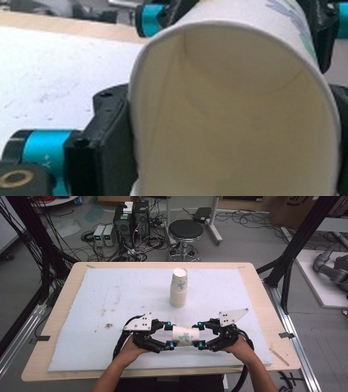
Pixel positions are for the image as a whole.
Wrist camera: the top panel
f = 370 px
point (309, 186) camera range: 3.7 inches
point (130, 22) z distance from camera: 90.5 inches
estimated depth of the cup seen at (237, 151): 4.5 inches
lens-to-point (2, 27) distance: 19.2 inches
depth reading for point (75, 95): 13.8 inches
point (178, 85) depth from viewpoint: 4.7 inches
